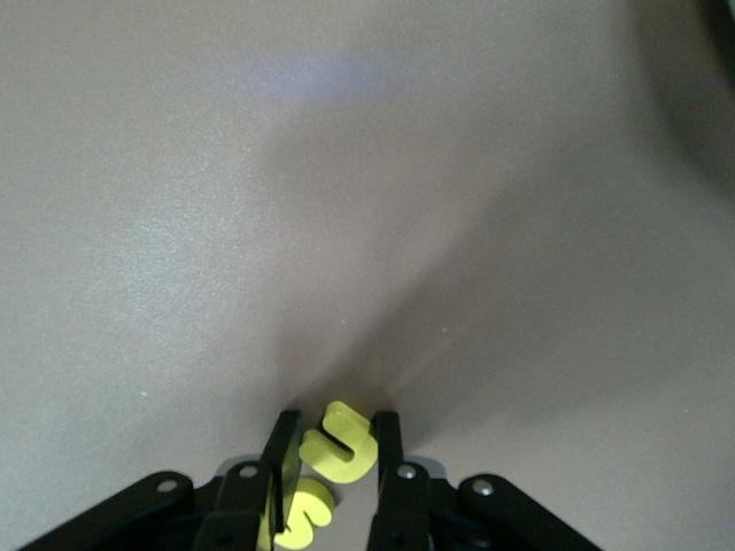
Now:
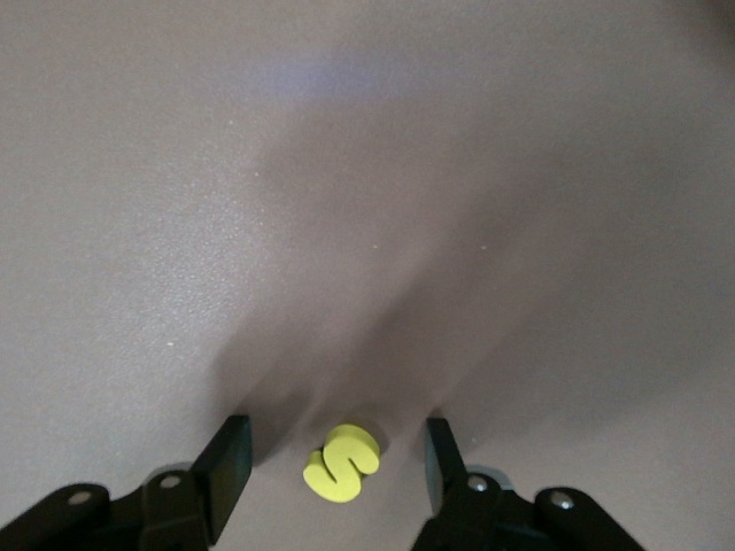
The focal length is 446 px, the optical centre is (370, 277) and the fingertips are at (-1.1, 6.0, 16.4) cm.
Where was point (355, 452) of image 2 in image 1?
[309, 505]
